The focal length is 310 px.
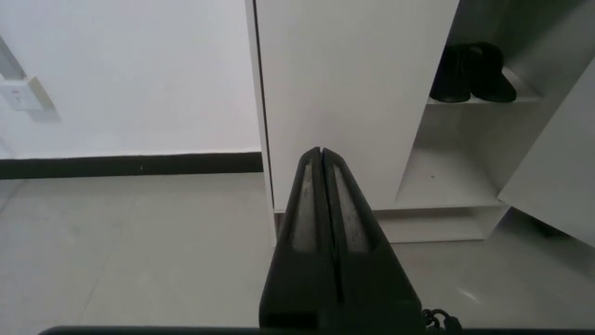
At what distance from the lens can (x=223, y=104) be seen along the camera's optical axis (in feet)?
2.364

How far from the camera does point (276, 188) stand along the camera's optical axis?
53.1 cm

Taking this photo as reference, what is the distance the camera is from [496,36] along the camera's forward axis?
0.629m

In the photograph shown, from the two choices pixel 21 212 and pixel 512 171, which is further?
pixel 21 212

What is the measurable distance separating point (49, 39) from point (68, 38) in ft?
0.123

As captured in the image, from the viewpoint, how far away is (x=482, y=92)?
20.22 inches

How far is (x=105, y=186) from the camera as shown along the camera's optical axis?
2.707 ft

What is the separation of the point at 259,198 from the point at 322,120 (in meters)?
0.396

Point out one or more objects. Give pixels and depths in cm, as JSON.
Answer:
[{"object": "floor", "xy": [139, 251], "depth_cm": 68.8}, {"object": "black slippers", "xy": [479, 74], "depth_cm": 54.7}]

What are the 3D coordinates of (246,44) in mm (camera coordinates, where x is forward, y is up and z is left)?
(628, 257, 99)

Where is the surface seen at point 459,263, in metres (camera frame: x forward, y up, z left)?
(0.663, -0.206, -0.361)

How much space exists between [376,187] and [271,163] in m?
0.202

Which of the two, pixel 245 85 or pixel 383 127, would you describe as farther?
pixel 245 85

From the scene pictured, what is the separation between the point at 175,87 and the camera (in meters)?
0.688

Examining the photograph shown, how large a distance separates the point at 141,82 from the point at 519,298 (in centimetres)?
91.8

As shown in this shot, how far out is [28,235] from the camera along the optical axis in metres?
0.730

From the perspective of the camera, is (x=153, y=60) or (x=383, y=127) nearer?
(x=383, y=127)

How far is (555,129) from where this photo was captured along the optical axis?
18.78 inches
